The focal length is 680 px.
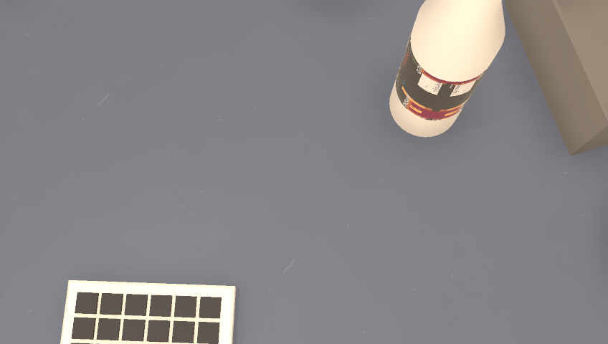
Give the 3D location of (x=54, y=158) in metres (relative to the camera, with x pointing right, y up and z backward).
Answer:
(-0.210, 0.011, -0.573)

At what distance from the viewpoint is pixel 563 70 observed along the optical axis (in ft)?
1.80

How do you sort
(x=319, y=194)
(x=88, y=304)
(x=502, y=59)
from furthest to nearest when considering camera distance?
(x=502, y=59) > (x=319, y=194) > (x=88, y=304)

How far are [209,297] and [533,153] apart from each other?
29.4cm

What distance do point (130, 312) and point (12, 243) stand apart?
119mm

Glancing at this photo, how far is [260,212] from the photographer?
56.2 centimetres

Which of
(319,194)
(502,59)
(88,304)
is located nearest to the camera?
(88,304)

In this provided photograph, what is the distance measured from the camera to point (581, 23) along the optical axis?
61.1 cm

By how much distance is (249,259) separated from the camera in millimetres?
551

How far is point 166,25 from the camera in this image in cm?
61.0

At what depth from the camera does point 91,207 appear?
1.843 ft

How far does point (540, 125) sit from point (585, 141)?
4.8cm

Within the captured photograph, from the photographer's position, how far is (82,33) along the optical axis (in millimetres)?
607

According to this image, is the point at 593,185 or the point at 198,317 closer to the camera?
the point at 198,317

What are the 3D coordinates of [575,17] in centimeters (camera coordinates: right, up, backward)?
(24.4, 13.9, -61.2)

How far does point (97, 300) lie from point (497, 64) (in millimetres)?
390

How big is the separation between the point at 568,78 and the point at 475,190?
0.380ft

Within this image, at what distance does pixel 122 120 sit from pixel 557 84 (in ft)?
1.20

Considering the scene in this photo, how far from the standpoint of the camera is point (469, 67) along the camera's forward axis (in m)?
0.45

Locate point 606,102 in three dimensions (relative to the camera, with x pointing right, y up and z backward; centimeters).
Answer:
(26.2, 6.0, -58.9)

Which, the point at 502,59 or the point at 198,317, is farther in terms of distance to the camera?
the point at 502,59

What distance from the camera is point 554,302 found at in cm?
54.3
